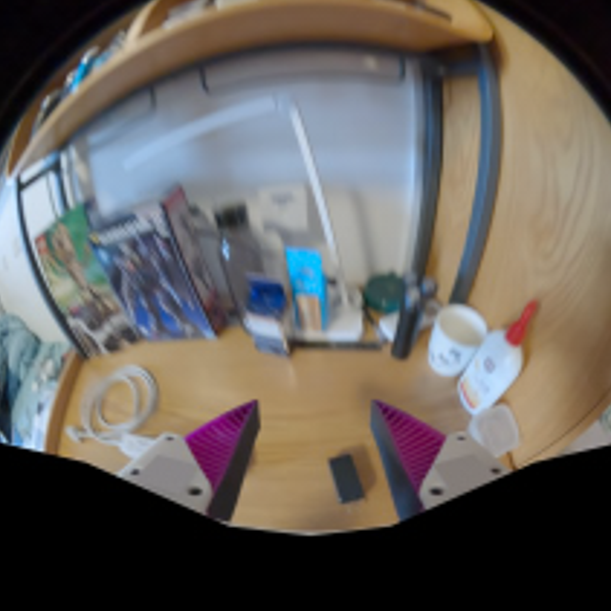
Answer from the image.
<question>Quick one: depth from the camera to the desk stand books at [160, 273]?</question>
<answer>Around 14.9 in.</answer>
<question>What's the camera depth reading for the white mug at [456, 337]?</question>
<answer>Around 13.4 in.</answer>
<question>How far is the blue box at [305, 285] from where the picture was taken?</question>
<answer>Around 15.8 in.</answer>
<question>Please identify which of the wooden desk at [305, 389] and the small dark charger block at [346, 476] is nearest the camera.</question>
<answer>The small dark charger block.</answer>
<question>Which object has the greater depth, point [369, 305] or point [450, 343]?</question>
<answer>Point [369, 305].</answer>
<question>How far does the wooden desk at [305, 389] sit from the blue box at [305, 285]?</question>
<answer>Around 6.7 in.</answer>
